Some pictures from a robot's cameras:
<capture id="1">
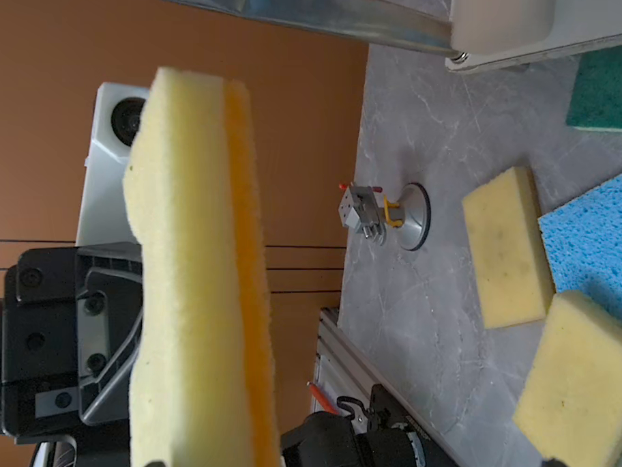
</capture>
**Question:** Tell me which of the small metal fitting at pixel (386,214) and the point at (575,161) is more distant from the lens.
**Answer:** The small metal fitting at pixel (386,214)

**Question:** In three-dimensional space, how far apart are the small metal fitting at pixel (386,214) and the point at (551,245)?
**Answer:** Approx. 20 cm

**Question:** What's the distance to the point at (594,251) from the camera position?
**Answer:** Approx. 30 cm

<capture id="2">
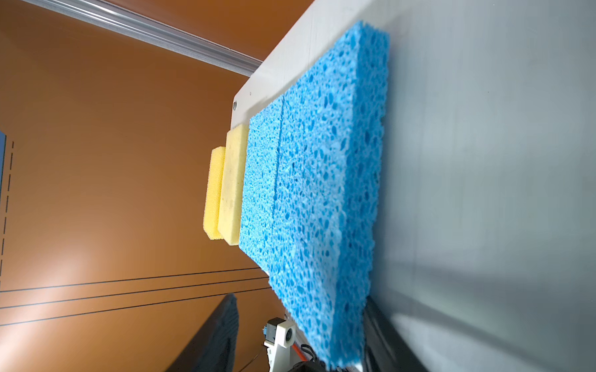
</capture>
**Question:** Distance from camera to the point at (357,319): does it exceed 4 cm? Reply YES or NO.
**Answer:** YES

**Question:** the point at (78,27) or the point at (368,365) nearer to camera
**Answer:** The point at (368,365)

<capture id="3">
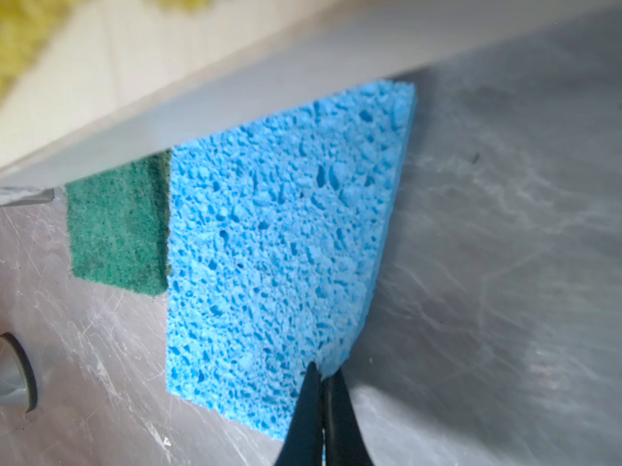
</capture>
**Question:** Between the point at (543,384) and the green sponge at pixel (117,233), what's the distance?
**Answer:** Approx. 17 cm

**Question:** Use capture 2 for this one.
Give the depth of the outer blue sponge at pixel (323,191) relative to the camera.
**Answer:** Approx. 10 cm

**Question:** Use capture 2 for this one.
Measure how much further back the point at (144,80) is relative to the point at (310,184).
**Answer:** Approx. 47 cm

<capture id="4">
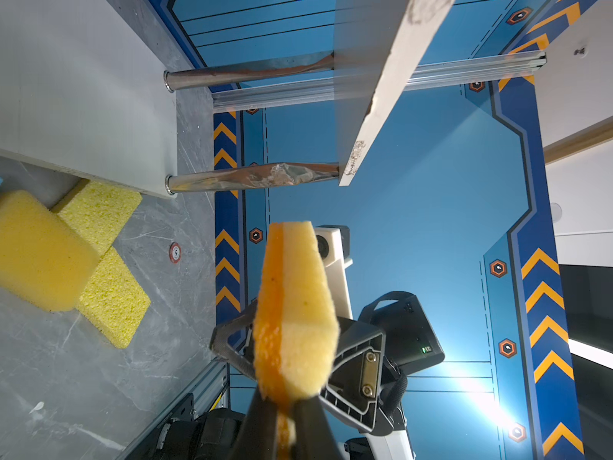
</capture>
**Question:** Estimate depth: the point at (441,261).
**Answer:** Approx. 76 cm

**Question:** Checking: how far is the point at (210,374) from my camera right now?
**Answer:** Approx. 64 cm

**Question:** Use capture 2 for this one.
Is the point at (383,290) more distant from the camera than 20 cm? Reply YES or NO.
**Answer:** NO

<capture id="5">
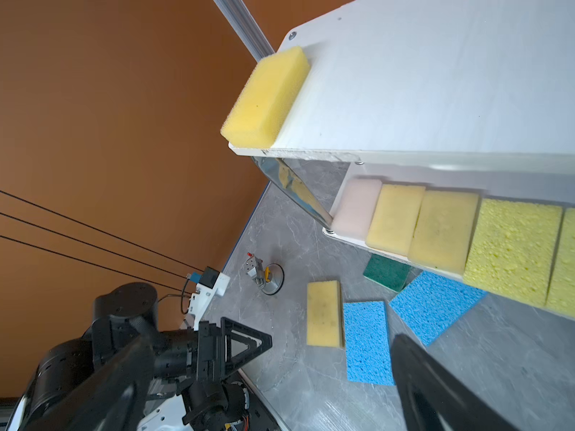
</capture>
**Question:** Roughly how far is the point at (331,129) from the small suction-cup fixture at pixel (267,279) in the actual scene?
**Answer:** Approx. 45 cm

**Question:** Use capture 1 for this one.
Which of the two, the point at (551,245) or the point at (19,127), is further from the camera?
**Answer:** The point at (19,127)

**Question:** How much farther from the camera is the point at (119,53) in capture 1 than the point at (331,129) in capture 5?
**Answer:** 40 cm

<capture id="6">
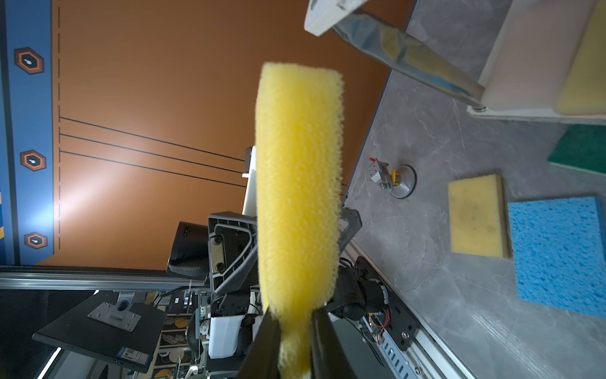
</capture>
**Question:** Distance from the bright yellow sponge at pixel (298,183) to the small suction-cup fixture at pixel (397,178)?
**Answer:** Approx. 46 cm

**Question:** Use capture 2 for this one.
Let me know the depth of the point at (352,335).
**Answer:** Approx. 9 cm

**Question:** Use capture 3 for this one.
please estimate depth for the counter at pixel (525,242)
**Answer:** Approx. 7 cm

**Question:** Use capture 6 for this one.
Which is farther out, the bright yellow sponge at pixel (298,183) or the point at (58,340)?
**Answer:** The point at (58,340)

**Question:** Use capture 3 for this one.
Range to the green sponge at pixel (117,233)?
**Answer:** Approx. 12 cm

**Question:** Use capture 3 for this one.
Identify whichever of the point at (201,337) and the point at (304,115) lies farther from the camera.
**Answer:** The point at (201,337)

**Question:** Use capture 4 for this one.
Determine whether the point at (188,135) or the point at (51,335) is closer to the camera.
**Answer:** The point at (51,335)

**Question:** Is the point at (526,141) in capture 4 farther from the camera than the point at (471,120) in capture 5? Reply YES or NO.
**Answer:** YES

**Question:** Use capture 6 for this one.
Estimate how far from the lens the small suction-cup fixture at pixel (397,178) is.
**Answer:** Approx. 48 cm

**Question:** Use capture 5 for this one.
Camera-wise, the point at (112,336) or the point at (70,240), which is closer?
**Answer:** The point at (112,336)

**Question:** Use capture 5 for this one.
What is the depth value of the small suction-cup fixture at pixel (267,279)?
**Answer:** Approx. 60 cm

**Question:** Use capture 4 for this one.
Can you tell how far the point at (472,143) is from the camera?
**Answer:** Approx. 78 cm

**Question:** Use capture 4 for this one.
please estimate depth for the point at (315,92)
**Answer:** Approx. 79 cm

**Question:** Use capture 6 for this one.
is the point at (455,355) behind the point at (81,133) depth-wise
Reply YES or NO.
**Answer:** NO

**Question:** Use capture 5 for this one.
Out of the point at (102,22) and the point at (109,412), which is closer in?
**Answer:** The point at (109,412)

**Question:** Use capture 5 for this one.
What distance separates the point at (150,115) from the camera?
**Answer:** Approx. 55 cm

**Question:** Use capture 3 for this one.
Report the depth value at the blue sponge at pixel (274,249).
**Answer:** Approx. 8 cm

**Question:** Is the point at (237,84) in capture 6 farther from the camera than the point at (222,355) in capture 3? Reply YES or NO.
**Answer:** YES

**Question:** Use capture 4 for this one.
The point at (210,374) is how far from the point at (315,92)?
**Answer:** Approx. 80 cm

